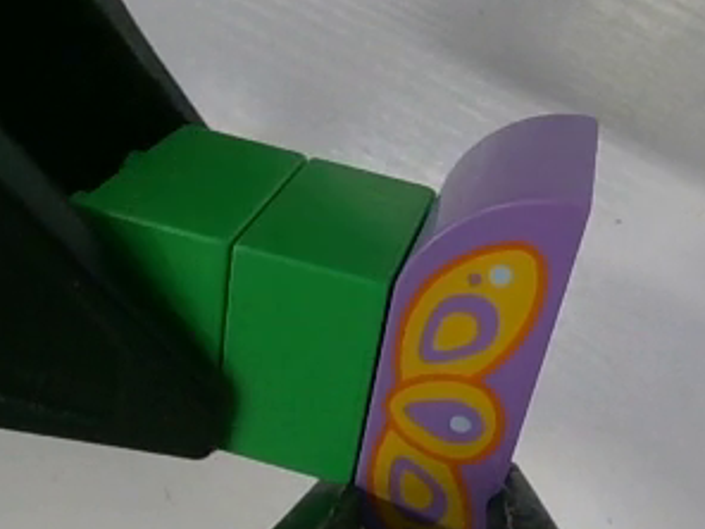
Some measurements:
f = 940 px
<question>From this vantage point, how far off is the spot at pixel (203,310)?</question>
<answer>119 mm</answer>
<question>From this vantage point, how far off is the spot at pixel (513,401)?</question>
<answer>115 mm</answer>
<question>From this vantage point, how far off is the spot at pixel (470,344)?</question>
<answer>113 mm</answer>
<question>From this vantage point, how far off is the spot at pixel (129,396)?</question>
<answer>120 mm</answer>
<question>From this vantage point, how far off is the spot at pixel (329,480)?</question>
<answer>125 mm</answer>
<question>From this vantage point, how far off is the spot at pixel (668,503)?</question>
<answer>262 mm</answer>
